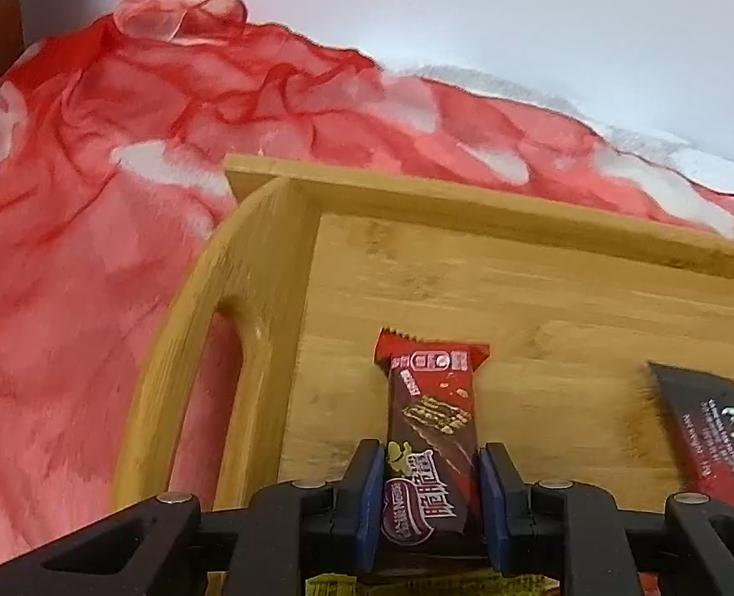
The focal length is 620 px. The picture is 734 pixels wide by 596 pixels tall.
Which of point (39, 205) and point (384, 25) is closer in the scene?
point (39, 205)

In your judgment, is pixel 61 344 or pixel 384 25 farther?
pixel 384 25

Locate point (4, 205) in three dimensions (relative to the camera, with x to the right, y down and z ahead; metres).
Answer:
(-0.180, -0.045, 0.266)

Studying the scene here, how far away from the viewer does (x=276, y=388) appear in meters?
0.192

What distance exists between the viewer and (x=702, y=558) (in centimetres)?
7.0

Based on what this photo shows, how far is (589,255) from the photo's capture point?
26.4cm

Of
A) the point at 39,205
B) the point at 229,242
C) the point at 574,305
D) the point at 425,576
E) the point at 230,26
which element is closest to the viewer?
the point at 425,576

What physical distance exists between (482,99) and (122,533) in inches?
12.78

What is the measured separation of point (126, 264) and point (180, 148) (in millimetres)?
72

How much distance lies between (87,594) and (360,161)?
267 millimetres

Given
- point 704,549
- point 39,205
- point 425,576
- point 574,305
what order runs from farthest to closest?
point 39,205 > point 574,305 > point 425,576 > point 704,549

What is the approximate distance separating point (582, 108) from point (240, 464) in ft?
1.413

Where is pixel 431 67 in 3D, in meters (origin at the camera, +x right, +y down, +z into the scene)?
(0.045, -0.172, 0.440)

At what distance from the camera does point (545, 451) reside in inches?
7.52

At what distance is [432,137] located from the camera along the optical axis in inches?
13.15

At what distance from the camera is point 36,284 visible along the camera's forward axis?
0.745ft

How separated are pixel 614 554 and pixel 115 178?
260mm

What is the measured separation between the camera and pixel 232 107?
33.5cm

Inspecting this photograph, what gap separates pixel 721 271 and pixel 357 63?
241 mm

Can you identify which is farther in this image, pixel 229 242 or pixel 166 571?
pixel 229 242

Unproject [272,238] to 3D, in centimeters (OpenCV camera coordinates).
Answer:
(-3.4, -2.1, 22.2)

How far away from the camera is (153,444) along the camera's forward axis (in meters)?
0.141

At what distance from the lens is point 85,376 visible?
19.6 centimetres
